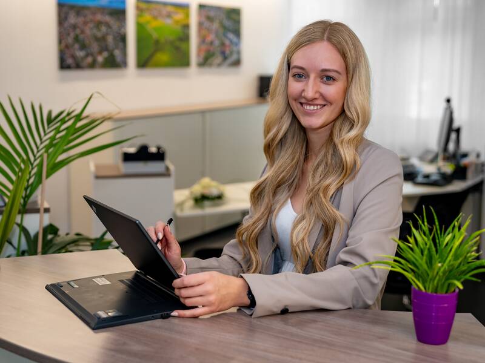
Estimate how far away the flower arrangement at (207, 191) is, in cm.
479.7
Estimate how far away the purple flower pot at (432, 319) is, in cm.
159.1
